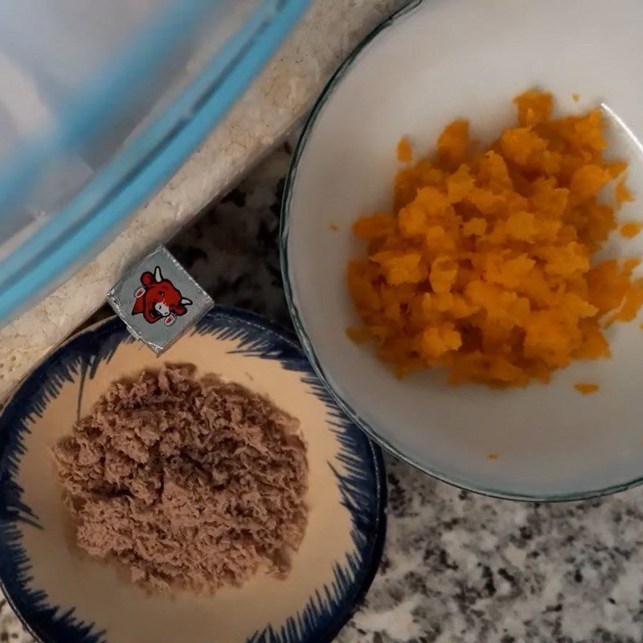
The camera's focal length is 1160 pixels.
What is the distance between the camera and the silver foil wrapper?

Looks like 17.4 in.

Estimate depth: the cooked ground beef.

That's 18.1 in.

The surface at (587, 421) is how far from the camera?

Close to 17.7 in.

Say the depth of the surface at (519, 521).

Around 19.3 in.

Range to the surface at (402, 273)?

Approximately 17.0 in.

How far from the camera would you say the surface at (451, 471) is?

16.8 in, roughly.

